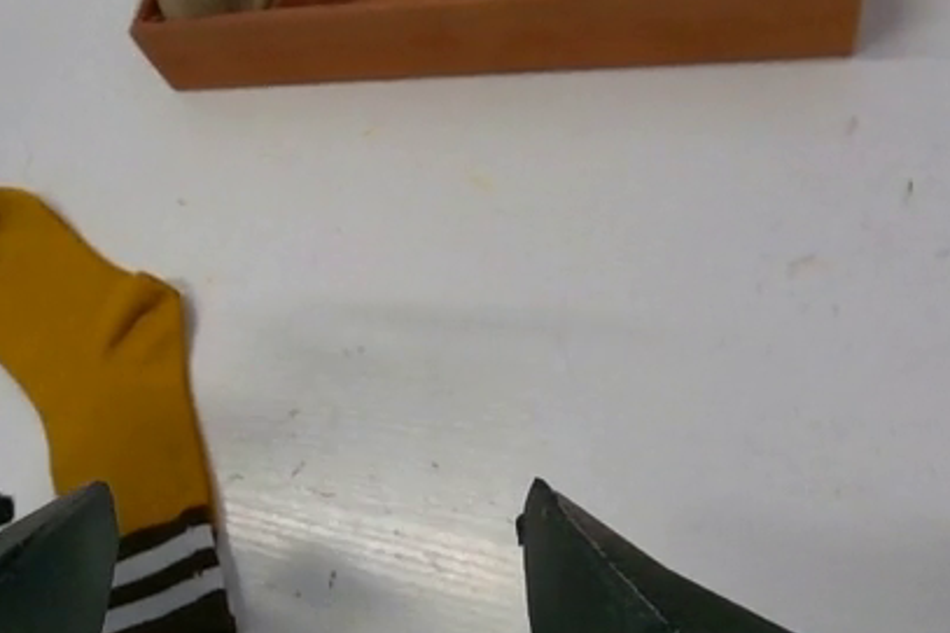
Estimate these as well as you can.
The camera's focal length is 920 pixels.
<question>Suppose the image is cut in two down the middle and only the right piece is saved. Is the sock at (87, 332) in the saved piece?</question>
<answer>no</answer>
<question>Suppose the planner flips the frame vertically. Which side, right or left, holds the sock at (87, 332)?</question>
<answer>left</answer>
